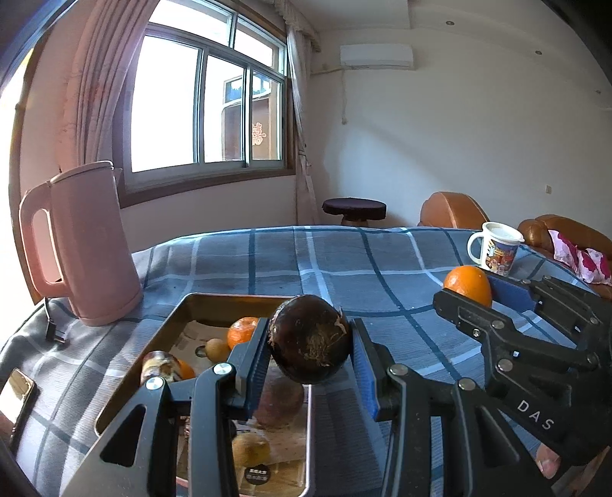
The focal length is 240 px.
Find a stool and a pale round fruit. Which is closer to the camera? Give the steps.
Stool: at (354, 210), depth ≈ 205.8 cm
Pale round fruit: at (215, 348), depth ≈ 20.5 cm
Compare the depths: 20.5 < 205.8
Answer: pale round fruit
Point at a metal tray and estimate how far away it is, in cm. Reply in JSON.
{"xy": [225, 297], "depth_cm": 24.8}
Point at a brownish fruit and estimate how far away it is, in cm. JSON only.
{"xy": [277, 399], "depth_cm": 13.9}
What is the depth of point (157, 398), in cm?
5.6
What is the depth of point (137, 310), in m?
0.283
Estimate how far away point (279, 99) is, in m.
1.951
